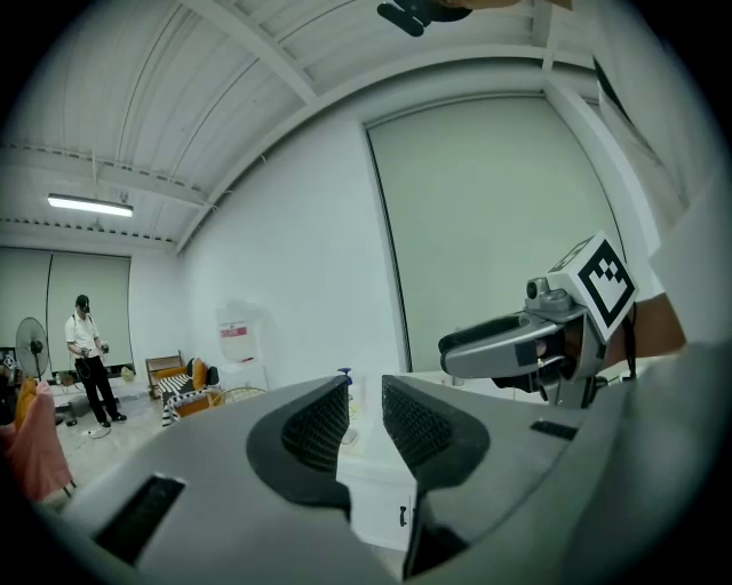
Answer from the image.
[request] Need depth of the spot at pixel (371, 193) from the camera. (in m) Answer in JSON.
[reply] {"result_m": 0.897}
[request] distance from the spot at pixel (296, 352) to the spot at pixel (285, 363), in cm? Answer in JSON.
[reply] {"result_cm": 16.1}
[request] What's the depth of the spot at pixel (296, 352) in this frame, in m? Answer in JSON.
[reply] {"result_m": 1.063}
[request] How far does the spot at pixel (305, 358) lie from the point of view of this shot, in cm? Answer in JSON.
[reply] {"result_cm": 103.0}
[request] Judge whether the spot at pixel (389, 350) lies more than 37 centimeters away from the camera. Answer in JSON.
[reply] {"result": true}
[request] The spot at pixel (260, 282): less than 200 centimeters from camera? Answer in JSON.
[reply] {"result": true}
